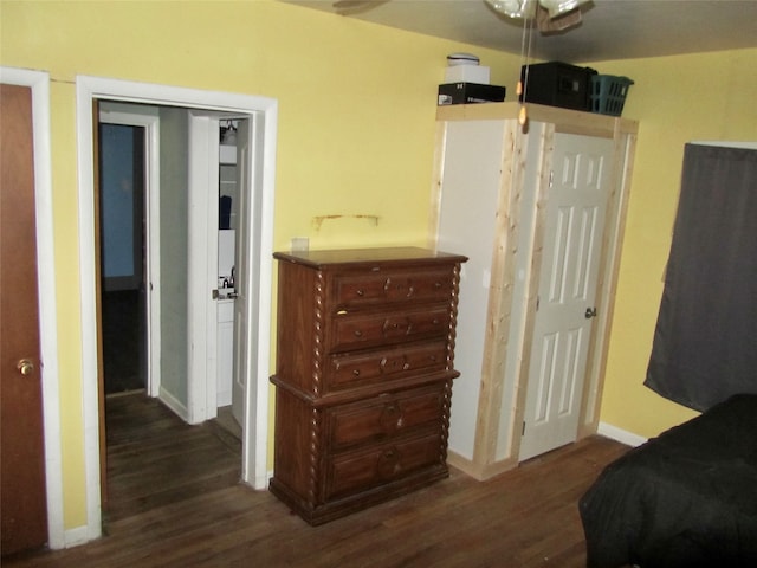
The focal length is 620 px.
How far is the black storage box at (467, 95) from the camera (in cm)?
356.4
